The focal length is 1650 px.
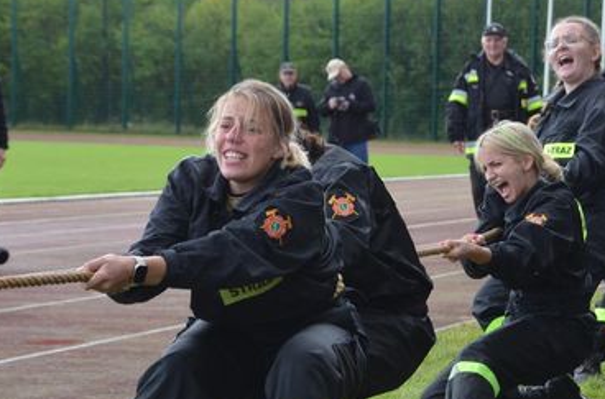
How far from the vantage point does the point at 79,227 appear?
18.5 m

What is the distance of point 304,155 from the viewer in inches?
216

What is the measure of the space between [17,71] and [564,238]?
4992cm

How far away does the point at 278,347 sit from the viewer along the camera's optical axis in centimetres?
534

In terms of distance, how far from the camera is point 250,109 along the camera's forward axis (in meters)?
5.26

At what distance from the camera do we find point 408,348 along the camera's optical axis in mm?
6042

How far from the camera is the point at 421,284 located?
618 centimetres

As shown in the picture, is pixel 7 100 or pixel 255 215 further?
pixel 7 100

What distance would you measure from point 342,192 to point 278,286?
77cm

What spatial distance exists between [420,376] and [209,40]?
4543 centimetres

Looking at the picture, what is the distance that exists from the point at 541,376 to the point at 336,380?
2.00 m

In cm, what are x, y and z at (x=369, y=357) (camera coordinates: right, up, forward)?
(24, -56, 588)

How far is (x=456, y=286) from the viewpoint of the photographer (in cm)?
1319

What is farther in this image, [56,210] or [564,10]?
[564,10]

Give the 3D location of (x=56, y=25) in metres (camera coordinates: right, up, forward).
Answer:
(-8.31, 5.88, 56.12)

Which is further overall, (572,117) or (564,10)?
(564,10)

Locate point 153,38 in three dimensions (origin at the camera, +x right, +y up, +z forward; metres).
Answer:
(-4.82, 5.22, 53.76)

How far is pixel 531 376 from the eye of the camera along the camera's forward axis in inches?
272

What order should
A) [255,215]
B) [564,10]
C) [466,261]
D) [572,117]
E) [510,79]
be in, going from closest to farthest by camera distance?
[255,215] → [466,261] → [572,117] → [510,79] → [564,10]

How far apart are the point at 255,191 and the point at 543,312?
86.8 inches

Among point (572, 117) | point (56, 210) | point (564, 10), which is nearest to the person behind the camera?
point (572, 117)

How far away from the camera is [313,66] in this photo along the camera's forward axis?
51589 millimetres

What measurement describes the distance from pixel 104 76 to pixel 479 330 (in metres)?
45.3
